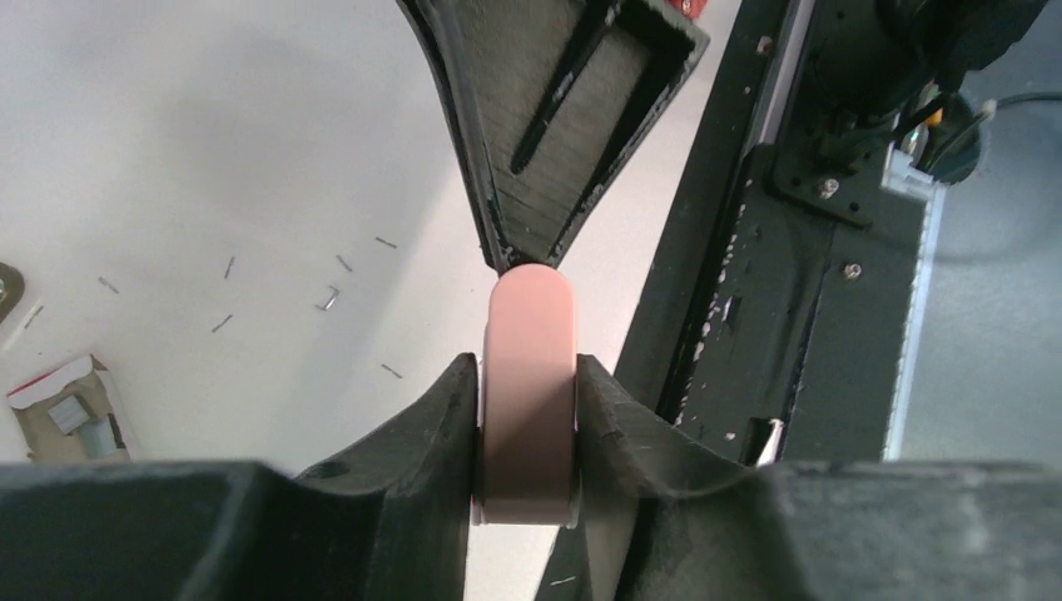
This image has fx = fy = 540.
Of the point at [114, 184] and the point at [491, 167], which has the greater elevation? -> The point at [491, 167].
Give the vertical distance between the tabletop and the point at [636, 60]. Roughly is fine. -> 0.17 m.
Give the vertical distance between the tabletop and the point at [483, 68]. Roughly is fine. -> 0.17 m.
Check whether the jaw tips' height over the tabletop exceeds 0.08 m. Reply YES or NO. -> YES.
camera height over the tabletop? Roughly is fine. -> 0.29 m.
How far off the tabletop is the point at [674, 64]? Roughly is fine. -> 0.18 m.
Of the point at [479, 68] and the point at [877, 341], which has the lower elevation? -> The point at [877, 341].
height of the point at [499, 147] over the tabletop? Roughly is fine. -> 0.16 m.
